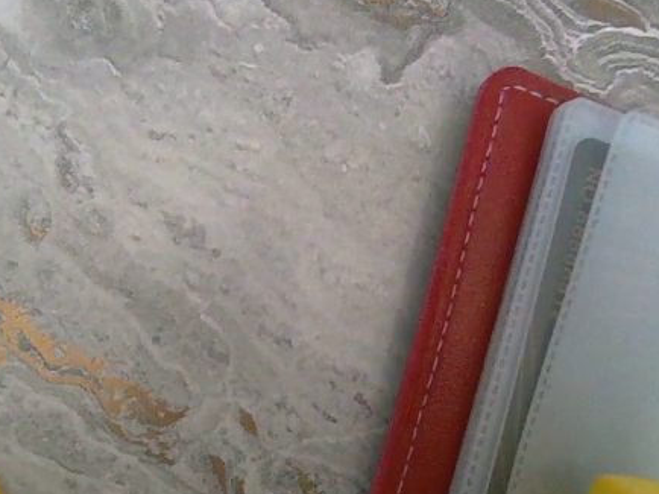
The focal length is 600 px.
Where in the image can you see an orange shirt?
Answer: The camera can't see the orange shirt from here.
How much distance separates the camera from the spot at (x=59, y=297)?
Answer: The distance between the lens and the spot at (x=59, y=297) is 9 cm.
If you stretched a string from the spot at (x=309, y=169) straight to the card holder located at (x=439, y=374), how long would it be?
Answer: Taking depth into account, the spot at (x=309, y=169) and the card holder located at (x=439, y=374) are 4 cm apart.
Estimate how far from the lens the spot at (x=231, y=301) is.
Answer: The range from the camera to the spot at (x=231, y=301) is 10 cm.
